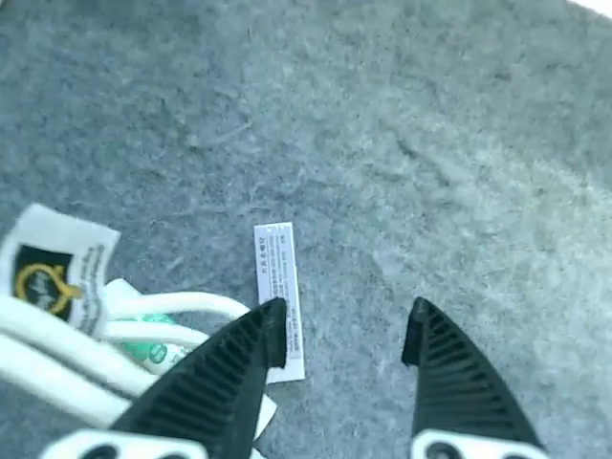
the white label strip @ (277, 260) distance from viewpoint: 0.175m
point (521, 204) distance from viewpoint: 0.178m
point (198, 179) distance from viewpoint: 0.181m
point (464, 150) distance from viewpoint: 0.180m
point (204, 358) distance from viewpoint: 0.100m
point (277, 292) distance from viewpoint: 0.173m
